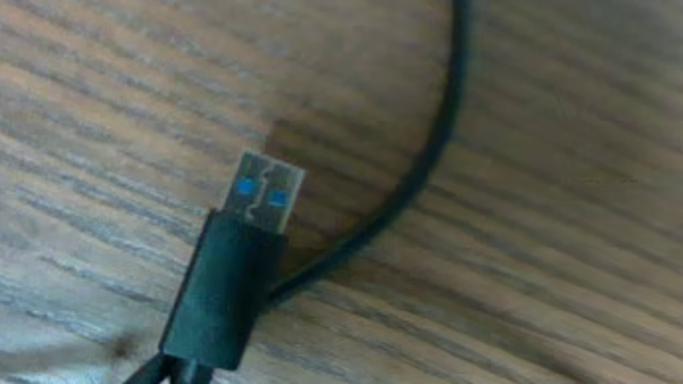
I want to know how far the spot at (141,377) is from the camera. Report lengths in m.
0.131
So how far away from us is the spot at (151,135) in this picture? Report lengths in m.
0.136
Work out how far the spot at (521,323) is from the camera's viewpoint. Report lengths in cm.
14.3
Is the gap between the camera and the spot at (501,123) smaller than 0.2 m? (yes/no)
yes
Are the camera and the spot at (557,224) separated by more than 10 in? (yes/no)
no
